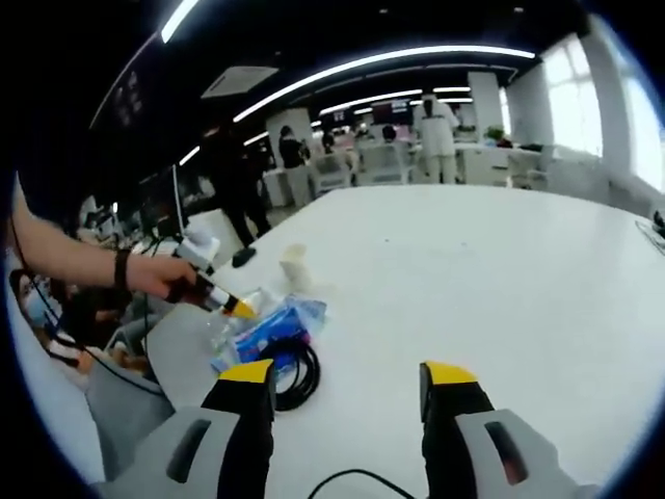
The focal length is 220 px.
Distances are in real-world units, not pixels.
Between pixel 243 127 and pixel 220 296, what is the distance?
18.225 feet

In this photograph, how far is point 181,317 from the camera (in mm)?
470

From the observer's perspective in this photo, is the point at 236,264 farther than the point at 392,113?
No

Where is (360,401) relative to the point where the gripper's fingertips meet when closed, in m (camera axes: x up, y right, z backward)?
(-0.120, 0.010, -0.107)

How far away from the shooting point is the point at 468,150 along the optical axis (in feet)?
7.55

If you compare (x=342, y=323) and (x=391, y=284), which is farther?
(x=391, y=284)

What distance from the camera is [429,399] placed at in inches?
2.86

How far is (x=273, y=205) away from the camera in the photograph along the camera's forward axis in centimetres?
413.4

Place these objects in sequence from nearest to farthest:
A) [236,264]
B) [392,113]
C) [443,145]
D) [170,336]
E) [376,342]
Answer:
[376,342] < [170,336] < [236,264] < [443,145] < [392,113]

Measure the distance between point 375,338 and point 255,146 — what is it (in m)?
5.57

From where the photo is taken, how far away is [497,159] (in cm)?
223.5

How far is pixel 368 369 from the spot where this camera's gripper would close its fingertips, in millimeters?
175

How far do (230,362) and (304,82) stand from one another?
14.998 ft

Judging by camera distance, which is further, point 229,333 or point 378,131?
point 378,131

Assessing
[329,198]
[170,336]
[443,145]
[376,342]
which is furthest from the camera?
[443,145]

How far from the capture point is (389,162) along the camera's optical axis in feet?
7.98

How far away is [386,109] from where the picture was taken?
8.682 ft

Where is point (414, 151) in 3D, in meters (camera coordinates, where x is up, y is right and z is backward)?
(1.430, 0.924, -2.524)

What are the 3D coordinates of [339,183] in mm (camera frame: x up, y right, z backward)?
(1046, -54, -2860)

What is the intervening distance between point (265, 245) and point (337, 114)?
10.539 feet

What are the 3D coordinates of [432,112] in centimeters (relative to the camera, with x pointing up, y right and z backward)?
(172.3, 104.1, -199.1)

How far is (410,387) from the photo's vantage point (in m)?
0.23

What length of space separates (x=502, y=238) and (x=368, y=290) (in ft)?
1.24

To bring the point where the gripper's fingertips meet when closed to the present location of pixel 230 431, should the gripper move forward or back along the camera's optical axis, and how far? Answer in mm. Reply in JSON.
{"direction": "back", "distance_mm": 81}

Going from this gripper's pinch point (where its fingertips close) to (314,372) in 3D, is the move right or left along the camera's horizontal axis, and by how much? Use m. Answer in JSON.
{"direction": "left", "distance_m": 0.050}

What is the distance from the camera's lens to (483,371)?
21.8 cm

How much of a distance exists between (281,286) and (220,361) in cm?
23.1
